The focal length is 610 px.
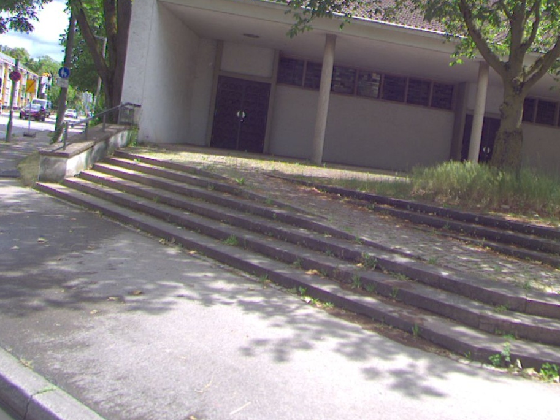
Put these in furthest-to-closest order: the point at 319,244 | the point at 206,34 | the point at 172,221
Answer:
the point at 206,34
the point at 172,221
the point at 319,244

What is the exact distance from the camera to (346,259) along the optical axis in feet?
21.2

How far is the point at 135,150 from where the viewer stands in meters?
14.7

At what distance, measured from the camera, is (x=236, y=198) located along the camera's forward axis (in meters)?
9.33

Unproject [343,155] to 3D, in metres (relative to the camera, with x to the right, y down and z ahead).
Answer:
(2.36, -1.94, 22.26)

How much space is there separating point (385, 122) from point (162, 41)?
9.00m

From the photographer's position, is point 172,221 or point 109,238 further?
point 172,221

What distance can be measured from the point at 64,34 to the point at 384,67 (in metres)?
55.4

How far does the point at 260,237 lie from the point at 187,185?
134 inches

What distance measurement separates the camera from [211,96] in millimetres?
21188

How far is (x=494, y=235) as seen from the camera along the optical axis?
7538mm

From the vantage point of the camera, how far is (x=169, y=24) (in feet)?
56.3

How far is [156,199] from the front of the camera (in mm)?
9859

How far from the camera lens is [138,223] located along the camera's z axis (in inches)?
337

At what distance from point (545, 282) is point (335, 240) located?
2.39 m

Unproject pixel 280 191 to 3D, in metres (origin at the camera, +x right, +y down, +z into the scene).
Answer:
(0.03, -0.29, 9.97)

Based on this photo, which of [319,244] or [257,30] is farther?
[257,30]

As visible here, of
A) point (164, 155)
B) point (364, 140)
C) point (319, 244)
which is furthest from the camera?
point (364, 140)

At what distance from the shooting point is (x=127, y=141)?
49.9 ft

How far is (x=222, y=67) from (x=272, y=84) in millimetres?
1744

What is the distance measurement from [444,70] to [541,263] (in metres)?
14.3

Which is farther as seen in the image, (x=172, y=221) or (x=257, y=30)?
(x=257, y=30)

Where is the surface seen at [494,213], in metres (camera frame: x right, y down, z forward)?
(3.13, 0.07, 8.56)
